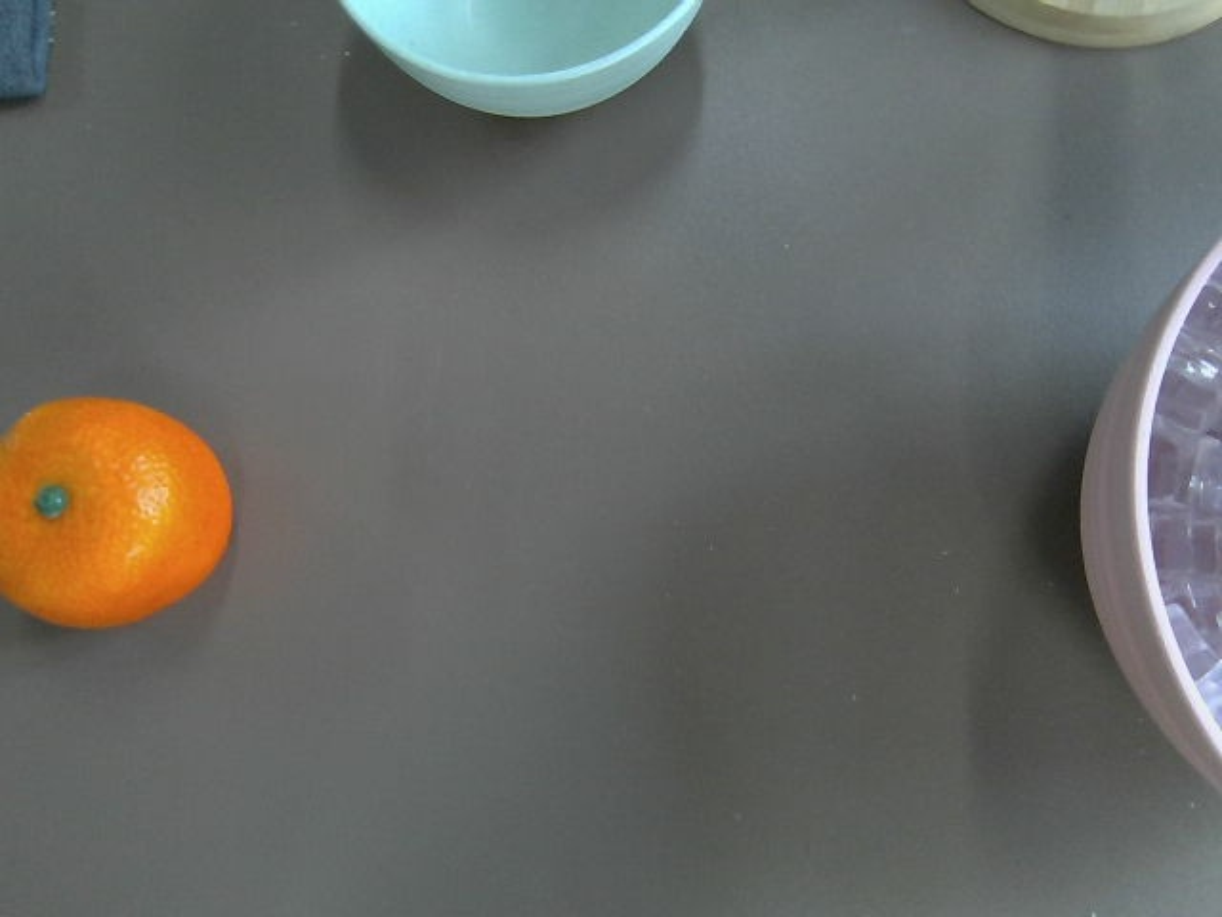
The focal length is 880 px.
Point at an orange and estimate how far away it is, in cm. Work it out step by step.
Location: (117, 505)
Opposite edges: (116, 400), (116, 625)
Span in pixels = 625 - 400 = 225 px
Physical span ≈ 7.0 cm
Depth = focal length · physical span / span in pixels = 880 · 7.0 / 225 = 27.4 cm
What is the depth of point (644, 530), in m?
0.303
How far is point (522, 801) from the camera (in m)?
0.291
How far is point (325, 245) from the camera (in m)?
0.325
